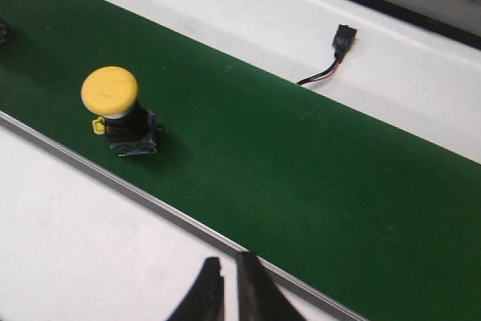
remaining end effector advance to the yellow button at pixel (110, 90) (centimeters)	17
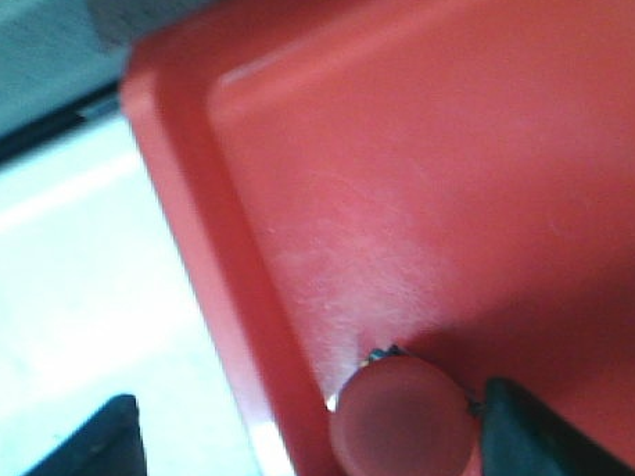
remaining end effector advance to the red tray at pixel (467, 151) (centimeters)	16
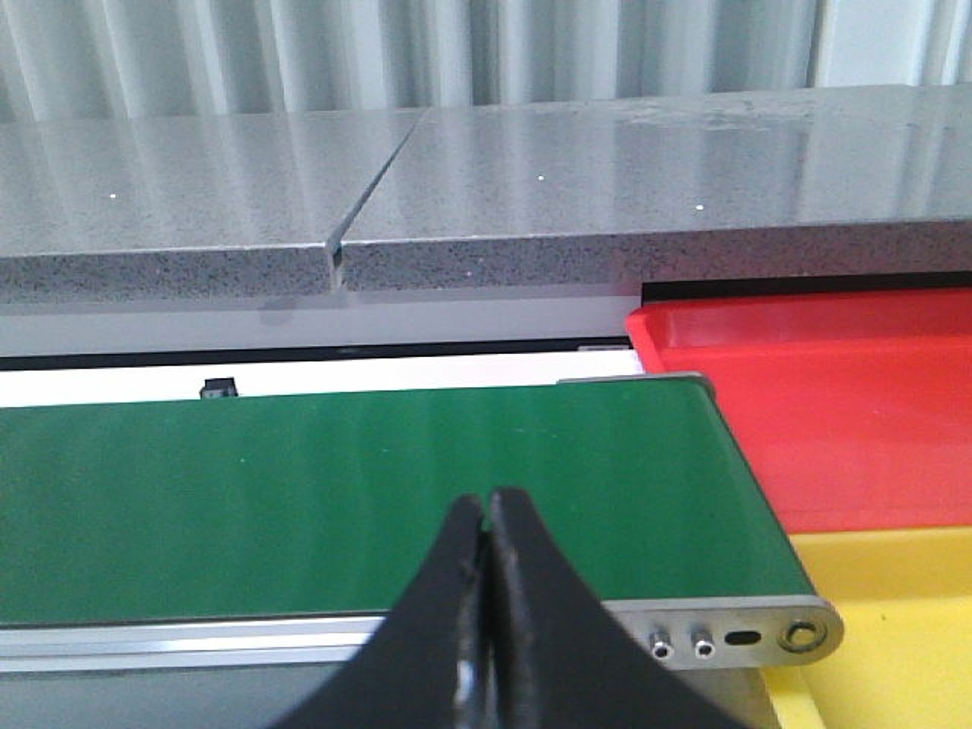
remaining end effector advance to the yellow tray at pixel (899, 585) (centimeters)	18
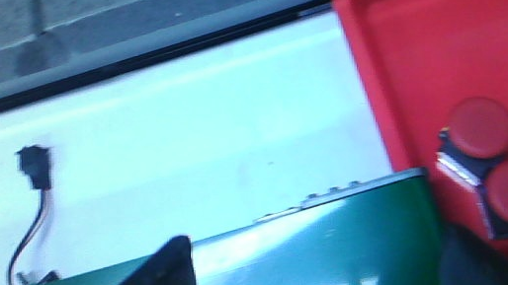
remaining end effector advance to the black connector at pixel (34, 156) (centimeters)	28
